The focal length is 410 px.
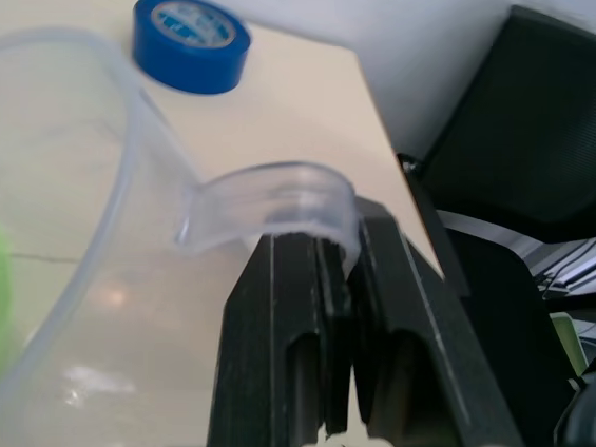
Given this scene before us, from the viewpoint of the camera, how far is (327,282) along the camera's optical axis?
0.211 feet

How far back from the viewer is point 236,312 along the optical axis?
6.2 cm

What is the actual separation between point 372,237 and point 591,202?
94.8cm

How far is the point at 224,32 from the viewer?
39.2cm

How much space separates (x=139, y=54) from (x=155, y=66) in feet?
0.06

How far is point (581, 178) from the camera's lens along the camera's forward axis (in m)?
0.81

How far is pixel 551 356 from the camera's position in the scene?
2.651ft

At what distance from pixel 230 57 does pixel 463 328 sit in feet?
1.18

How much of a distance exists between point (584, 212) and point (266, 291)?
971 millimetres

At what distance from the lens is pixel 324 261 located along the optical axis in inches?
2.59

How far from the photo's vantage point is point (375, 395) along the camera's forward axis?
0.07m

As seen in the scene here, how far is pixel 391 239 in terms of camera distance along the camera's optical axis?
0.07 metres

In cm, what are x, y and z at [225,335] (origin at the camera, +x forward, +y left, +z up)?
(6.1, 1.1, -1.7)

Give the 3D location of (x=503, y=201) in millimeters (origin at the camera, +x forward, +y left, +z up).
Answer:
(846, -418, 44)
